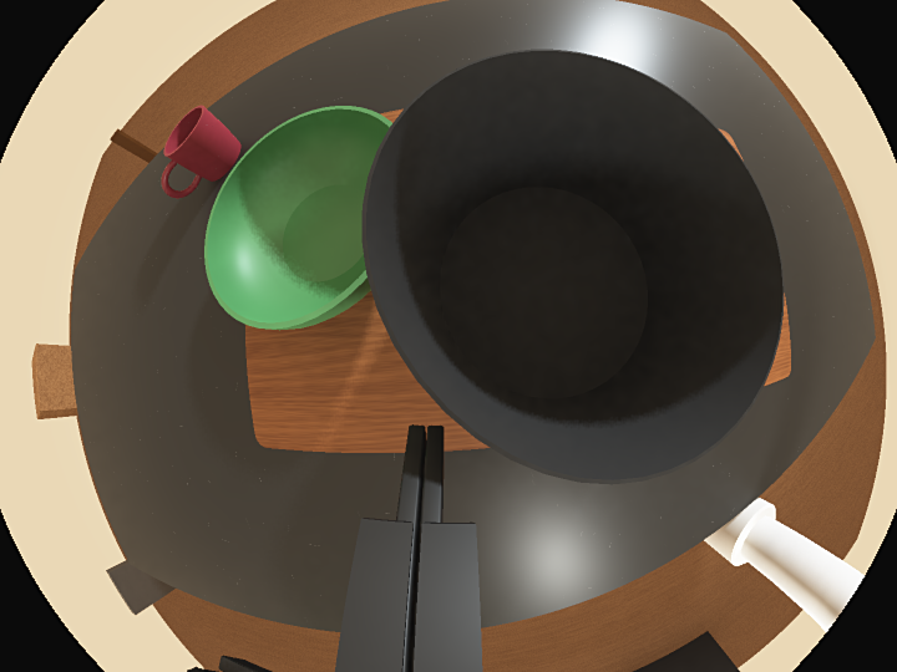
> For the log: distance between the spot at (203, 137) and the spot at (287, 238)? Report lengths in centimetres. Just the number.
19
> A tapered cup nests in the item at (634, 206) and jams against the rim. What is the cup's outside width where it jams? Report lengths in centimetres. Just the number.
20
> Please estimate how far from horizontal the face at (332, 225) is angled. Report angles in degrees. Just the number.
0
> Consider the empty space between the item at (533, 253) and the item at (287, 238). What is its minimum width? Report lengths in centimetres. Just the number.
1
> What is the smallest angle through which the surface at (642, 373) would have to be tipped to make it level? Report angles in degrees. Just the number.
85
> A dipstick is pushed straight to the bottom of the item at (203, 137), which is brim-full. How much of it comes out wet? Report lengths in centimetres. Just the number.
8
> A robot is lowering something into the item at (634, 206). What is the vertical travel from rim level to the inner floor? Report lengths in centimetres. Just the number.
14
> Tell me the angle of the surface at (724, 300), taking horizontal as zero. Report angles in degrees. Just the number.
86
